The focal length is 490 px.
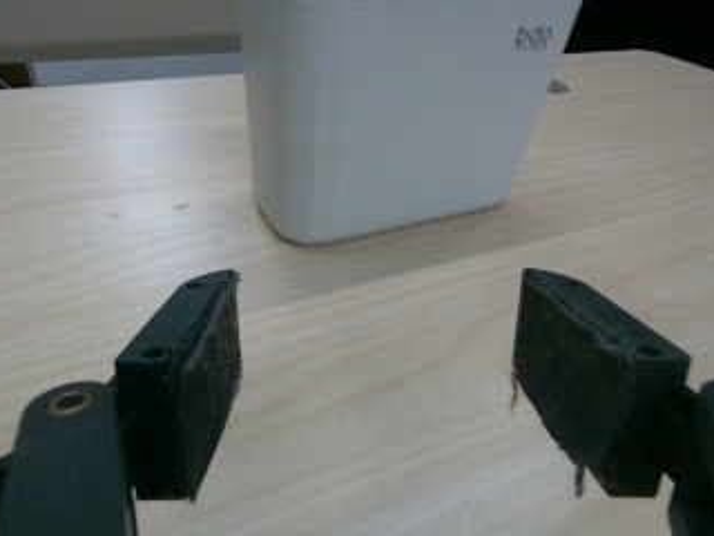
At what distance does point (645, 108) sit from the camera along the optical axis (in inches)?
17.80

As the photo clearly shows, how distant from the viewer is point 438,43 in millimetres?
188

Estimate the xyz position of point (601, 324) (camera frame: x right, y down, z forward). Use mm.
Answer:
(39, 9, 79)

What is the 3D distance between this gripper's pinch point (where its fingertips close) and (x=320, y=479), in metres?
0.067

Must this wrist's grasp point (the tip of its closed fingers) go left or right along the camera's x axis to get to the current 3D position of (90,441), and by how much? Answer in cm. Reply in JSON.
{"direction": "left", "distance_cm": 3.8}

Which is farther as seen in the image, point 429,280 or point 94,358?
point 429,280

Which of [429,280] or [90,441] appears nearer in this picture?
[90,441]

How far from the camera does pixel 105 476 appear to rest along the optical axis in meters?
0.053

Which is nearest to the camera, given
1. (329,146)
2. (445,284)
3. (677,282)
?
(329,146)

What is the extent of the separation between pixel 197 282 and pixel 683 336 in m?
0.213

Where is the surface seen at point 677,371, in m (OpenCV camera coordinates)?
(0.045, 0.015, 0.069)

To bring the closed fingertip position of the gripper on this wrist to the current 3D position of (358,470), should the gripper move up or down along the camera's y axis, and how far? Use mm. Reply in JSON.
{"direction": "down", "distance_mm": 55}

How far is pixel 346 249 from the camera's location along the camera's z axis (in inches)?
9.32

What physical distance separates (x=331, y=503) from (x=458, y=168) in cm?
16.3

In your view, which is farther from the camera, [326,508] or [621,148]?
[621,148]

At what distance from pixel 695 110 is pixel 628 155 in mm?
165

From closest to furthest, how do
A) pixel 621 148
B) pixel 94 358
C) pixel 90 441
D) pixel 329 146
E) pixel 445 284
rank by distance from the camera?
pixel 90 441
pixel 94 358
pixel 329 146
pixel 445 284
pixel 621 148

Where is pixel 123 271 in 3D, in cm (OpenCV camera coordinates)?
(-10.1, 0.1, 20.7)

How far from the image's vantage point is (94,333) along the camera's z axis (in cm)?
17.9

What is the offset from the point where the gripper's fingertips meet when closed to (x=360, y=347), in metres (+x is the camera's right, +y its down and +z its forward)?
(-0.005, 0.023, 0.075)

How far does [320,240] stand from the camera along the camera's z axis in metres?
0.234

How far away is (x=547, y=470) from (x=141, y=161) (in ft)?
0.860

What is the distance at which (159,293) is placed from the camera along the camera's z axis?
19.8 cm

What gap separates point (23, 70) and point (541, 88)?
192.7cm

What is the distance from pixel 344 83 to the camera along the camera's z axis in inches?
7.34

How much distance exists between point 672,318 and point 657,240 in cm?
6.8

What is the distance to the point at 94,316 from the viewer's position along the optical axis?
185mm
